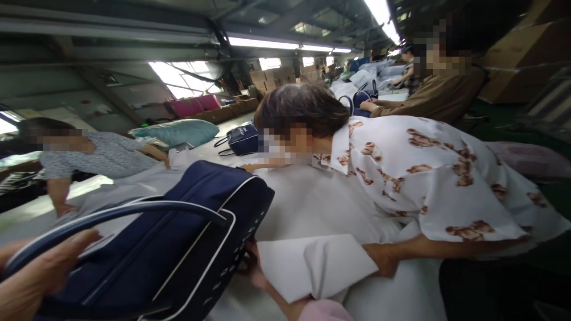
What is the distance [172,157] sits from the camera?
114.9 centimetres

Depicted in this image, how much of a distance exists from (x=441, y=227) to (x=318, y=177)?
51.5 centimetres

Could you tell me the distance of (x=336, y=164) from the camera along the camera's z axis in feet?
1.179

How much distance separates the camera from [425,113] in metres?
0.631

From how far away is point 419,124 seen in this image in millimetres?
242

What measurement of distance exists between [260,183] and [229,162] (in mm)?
915

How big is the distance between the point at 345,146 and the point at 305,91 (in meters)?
0.185

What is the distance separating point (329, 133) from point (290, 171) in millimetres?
543

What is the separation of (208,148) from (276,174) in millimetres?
909

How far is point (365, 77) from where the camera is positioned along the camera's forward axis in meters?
2.174

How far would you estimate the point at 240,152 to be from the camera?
1.132m

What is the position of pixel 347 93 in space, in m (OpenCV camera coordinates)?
(0.712, -1.016, 1.610)

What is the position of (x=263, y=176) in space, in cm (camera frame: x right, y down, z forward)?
(-13.6, 13.6, 84.4)

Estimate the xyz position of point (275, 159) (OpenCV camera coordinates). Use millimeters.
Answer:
(-63, 3, 798)

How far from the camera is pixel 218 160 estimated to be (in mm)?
1256

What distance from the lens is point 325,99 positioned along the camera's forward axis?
289mm

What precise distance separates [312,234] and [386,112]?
83.5 cm

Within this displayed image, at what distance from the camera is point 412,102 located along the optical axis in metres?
0.628
